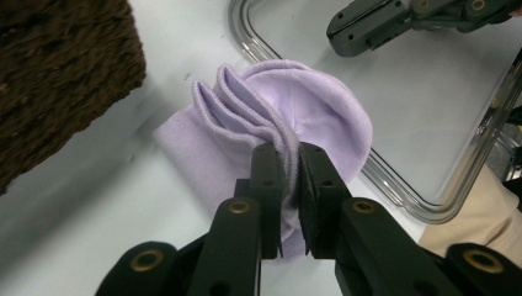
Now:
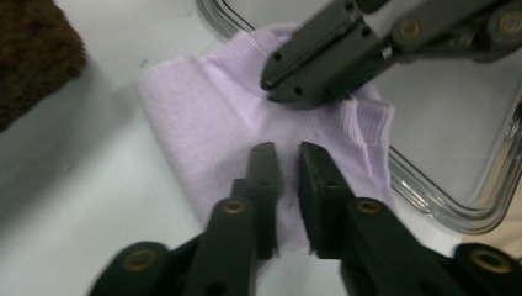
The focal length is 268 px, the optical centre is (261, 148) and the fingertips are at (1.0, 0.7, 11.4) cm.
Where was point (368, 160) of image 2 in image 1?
[356, 160]
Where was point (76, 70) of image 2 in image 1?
[139, 82]
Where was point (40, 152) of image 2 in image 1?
[110, 146]
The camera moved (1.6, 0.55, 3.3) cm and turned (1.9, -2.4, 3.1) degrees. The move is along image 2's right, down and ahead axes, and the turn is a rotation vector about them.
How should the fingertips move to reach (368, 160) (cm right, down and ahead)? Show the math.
In image 1: (356, 160)
Lens distortion: small
Corrected for the turn = (356, 160) rotated by (-1.9, 2.4, -3.1) degrees = (370, 164)
Parallax in y = 164 - 160 = 4 px, too small to triangulate
Depth ~ 9.8 cm
Right of the camera = (x - centre x) * depth / focal length = (368 - 261) * 9.8 / 268 = 3.9 cm
Down from the camera = (y - centre y) * depth / focal length = (160 - 148) * 9.8 / 268 = 0.4 cm
Offset = (right, down, depth) - fingertips = (3.9, 0.4, 9.8) - (1.0, 0.7, 11.4) = (2.9, -0.3, -1.6) cm
Between the fingers? maybe
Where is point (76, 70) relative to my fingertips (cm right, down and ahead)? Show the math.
In image 1: (139, 82)
Lens distortion: small
Corrected for the turn = (139, 82) rotated by (-1.9, 2.4, -3.1) degrees = (150, 99)
Parallax in x = 150 - 76 = 74 px
Pixels from centre = 150 - 261 = -111 px
Depth = (focal length * move right - pixels from centre * move ahead) / parallax = (268 * 1.6 - (-111) * 3.3) / 74 = (428.8 - (-366.3)) / 74 = 795.1 / 74 = 10.7 cm
Right of the camera = (x - centre x) * depth / focal length = (76 - 261) * 10.7 / 268 = -7.4 cm
Down from the camera = (y - centre y) * depth / focal length = (70 - 148) * 10.7 / 268 = -3.1 cm
Offset = (right, down, depth) - fingertips = (-7.4, -3.1, 10.7) - (1.0, 0.7, 11.4) = (-8.4, -3.8, -0.7) cm
Between the fingers? no
